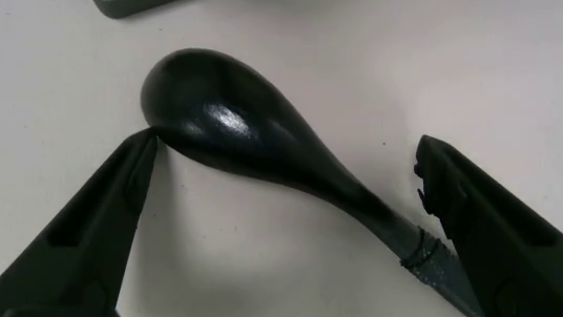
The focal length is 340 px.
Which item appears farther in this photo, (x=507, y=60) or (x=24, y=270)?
(x=507, y=60)

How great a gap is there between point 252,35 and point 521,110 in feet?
0.423

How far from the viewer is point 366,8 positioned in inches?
5.99

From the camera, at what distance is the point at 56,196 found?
121 millimetres

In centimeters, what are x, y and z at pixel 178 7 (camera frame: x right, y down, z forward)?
(-4.2, -6.1, 13.6)

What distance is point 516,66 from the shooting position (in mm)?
164

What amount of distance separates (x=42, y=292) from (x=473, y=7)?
0.638ft

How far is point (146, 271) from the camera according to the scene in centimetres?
12.4

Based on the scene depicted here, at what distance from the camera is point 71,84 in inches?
4.94

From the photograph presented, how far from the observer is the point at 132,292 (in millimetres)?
122

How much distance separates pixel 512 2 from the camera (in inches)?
6.60

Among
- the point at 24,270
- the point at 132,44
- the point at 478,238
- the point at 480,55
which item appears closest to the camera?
the point at 24,270

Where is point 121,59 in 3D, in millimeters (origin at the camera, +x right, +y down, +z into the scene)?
(-63, -39, 130)

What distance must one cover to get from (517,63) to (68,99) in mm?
198

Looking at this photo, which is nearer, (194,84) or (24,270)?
(24,270)

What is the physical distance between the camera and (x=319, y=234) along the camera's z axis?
0.138 m

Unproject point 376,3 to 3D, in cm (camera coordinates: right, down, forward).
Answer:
(4.2, -6.9, 15.3)

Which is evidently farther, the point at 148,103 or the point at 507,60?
the point at 507,60

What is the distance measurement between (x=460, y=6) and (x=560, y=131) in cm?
7.6

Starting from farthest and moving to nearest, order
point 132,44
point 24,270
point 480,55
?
point 480,55 → point 132,44 → point 24,270

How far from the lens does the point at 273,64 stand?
0.141 m

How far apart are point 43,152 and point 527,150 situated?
8.10 inches
